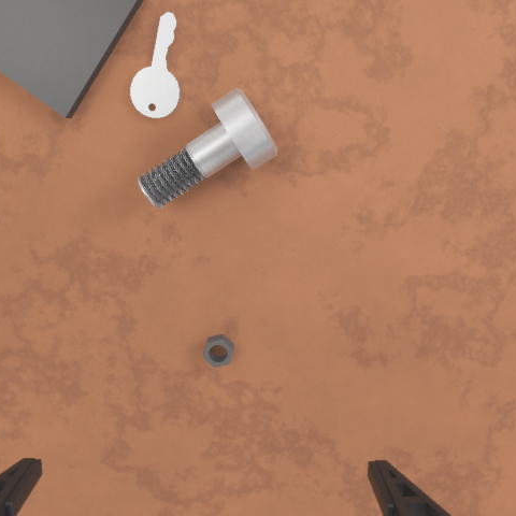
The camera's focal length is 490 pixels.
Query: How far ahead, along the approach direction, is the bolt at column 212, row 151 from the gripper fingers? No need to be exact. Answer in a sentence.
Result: That'd be 0.11 m.
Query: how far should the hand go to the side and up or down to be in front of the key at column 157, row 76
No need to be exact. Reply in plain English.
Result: 0.03 m left and 0.13 m up in the gripper's own frame.
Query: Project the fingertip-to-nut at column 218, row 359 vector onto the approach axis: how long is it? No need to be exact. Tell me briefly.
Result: The nut at column 218, row 359: 0.14 m.
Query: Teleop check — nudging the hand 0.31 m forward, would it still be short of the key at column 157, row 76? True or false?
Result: false
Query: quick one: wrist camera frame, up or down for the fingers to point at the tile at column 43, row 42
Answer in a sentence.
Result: Nudge it up.
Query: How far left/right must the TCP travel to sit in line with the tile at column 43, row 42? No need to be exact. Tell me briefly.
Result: From here, 0.09 m left.
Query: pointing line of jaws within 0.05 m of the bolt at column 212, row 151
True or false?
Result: false
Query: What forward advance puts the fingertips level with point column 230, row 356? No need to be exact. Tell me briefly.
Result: 0.13 m forward.
